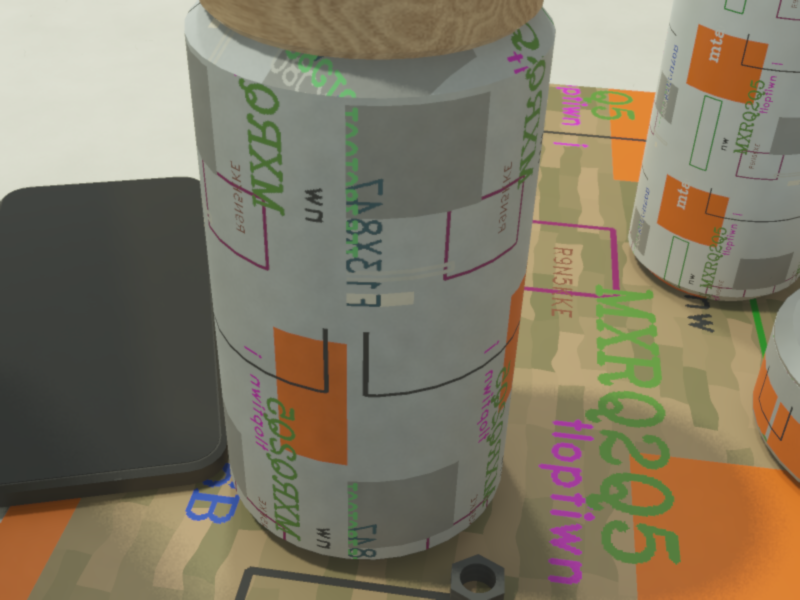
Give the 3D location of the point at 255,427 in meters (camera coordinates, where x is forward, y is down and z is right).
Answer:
(0.235, 0.030, -0.034)

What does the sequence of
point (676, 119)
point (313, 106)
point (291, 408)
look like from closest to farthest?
point (313, 106), point (291, 408), point (676, 119)

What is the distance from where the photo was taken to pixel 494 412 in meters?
0.24

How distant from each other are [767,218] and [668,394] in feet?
0.22

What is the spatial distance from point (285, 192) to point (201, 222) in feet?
0.60

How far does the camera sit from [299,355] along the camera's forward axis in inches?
8.35

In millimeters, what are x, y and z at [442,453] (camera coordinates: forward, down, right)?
(232, 36, 10)

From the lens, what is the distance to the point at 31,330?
31.3cm

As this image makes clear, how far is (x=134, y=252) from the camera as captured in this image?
13.75 inches

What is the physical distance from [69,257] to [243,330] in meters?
0.15

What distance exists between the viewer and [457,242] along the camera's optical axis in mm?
198

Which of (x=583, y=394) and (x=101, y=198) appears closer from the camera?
(x=583, y=394)

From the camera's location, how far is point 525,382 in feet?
1.02

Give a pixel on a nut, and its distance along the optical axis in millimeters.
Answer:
(479,573), 248 millimeters

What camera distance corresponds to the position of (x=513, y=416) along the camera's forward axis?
0.981 ft

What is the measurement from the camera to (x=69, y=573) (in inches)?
9.79

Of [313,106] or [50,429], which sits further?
[50,429]

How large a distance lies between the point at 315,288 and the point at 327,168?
2.8cm
